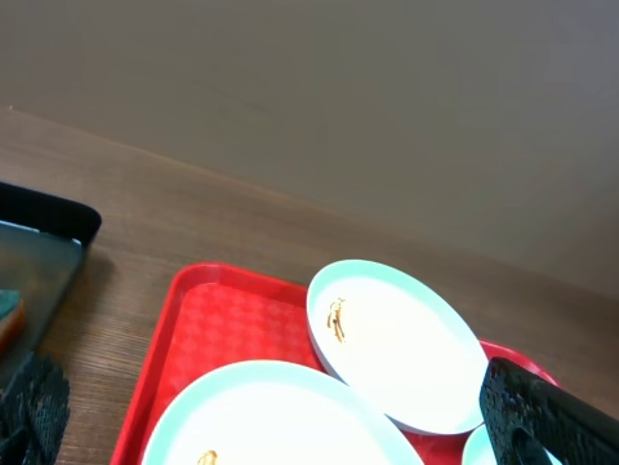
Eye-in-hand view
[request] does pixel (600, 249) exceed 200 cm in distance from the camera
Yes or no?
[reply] no
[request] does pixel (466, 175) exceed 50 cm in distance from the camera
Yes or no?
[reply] yes
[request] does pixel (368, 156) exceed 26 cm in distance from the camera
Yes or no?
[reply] yes
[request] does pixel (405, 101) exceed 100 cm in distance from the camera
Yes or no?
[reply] no
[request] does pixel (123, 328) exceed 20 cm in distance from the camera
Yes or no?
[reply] yes
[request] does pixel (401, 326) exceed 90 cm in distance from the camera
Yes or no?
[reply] no
